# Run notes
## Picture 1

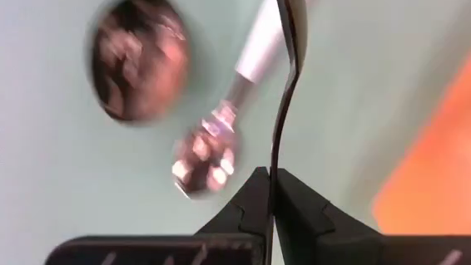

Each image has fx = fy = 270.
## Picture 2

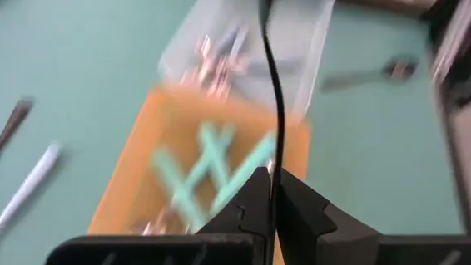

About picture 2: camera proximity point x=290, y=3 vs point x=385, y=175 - Point x=385, y=175
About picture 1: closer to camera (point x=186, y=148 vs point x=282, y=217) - Point x=282, y=217
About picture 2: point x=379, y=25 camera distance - 50.2 cm
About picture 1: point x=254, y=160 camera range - 15.2 cm
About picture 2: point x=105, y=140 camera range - 34.5 cm
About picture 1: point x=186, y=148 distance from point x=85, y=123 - 4.9 cm
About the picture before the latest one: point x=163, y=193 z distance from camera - 15.5 cm
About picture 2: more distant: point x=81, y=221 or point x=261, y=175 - Point x=81, y=221
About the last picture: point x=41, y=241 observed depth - 28.8 cm
